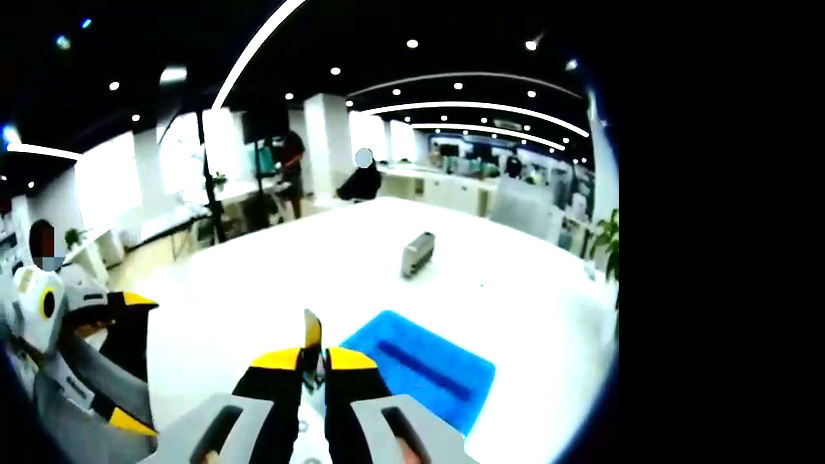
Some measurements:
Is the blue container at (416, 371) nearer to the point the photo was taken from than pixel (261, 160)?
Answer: Yep
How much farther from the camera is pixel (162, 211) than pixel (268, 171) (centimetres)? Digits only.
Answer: 161.7
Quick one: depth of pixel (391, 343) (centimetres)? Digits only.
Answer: 24.0
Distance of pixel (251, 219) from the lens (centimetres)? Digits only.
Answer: 268.1
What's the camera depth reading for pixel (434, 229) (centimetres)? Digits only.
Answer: 60.7
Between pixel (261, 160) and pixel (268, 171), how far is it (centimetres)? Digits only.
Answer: 11.7
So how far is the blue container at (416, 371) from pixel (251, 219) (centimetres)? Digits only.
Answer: 270.9
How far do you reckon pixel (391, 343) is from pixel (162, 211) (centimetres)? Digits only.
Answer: 444.1
